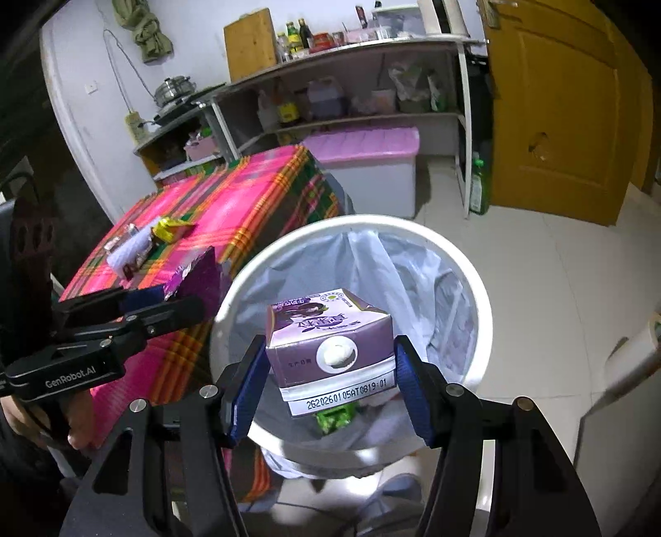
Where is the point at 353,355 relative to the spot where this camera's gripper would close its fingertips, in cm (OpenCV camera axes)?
(0.8, -0.6, -3.3)

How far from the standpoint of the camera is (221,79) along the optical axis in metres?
1.10

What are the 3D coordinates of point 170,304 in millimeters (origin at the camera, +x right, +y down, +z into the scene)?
(-94, 16, 129)

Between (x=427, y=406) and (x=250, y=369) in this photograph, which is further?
(x=250, y=369)

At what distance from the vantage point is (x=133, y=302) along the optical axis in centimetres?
14.6

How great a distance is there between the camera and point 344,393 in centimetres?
9.8

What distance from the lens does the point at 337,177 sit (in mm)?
920

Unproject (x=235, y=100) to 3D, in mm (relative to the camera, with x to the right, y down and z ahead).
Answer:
(-467, -881, 978)

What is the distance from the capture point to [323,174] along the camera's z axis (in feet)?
1.65

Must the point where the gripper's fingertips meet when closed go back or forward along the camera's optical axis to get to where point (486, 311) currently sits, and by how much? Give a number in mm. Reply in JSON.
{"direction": "forward", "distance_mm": 38}

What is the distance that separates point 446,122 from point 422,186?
0.38m

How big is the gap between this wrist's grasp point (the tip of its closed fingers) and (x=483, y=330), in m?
0.12

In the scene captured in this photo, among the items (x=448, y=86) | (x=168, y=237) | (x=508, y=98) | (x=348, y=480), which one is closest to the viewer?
(x=168, y=237)

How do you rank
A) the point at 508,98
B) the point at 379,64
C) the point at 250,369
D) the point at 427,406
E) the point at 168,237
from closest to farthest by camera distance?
the point at 427,406, the point at 250,369, the point at 168,237, the point at 508,98, the point at 379,64

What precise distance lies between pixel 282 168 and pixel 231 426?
1.290 ft

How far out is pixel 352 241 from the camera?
0.29 m

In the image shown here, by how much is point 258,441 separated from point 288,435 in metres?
0.03

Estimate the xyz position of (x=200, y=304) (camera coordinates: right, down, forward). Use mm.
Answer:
(-80, 17, 144)

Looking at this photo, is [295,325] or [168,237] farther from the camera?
[168,237]

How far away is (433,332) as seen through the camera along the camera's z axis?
0.28m

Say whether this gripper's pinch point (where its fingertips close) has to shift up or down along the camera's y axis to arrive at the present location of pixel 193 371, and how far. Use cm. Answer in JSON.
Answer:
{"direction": "down", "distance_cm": 4.6}

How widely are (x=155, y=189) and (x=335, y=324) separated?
69.90 inches

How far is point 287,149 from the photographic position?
0.45 metres

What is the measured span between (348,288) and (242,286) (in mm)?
130

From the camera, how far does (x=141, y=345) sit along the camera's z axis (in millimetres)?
108

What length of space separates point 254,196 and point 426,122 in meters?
1.16

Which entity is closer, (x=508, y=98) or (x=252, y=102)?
(x=508, y=98)
